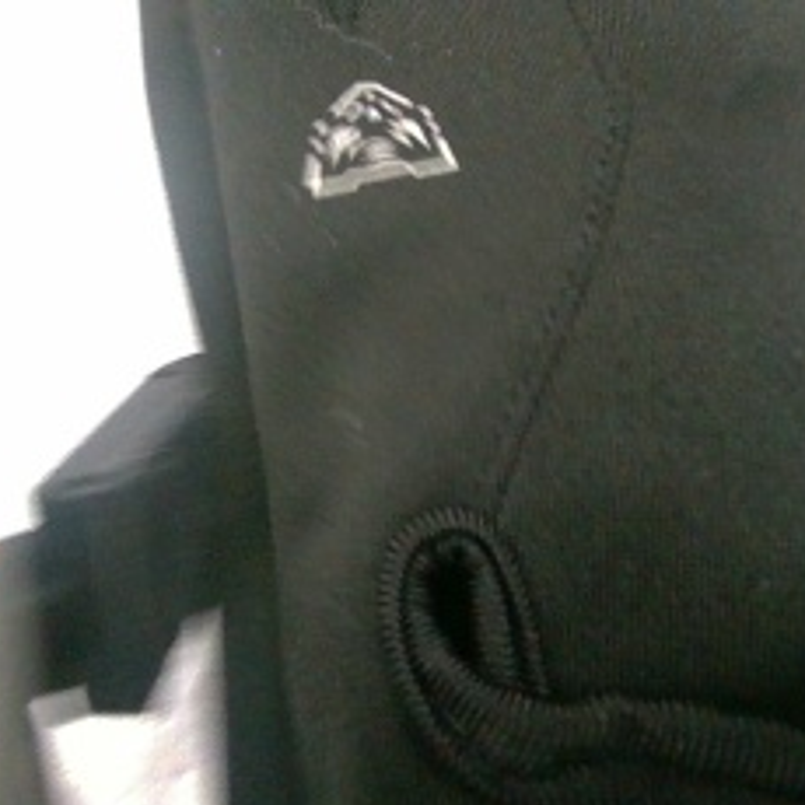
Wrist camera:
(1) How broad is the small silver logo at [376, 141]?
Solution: 14 millimetres
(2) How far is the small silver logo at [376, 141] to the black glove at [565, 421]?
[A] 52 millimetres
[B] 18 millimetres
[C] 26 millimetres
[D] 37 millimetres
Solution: D
